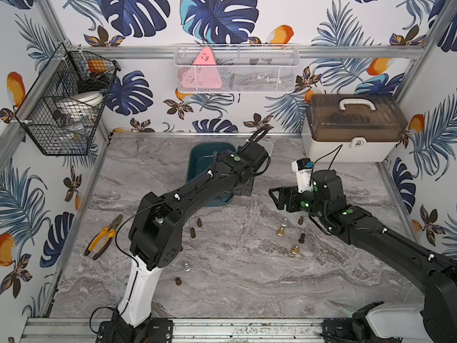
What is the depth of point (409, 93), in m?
1.056
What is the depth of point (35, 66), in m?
0.824
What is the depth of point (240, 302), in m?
0.819
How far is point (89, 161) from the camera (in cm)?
115.3
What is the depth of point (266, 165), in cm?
76.6
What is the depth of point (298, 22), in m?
0.897
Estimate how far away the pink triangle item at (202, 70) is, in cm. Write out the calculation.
True size: about 12.6 cm
Endpoints: (202, 49), (202, 90)
Size in the image = 90 - 49 = 41 px
Focal length: about 280 px
Distance = focal length * true size / size in the image = 280 * 12.6 / 41 = 86.0 cm
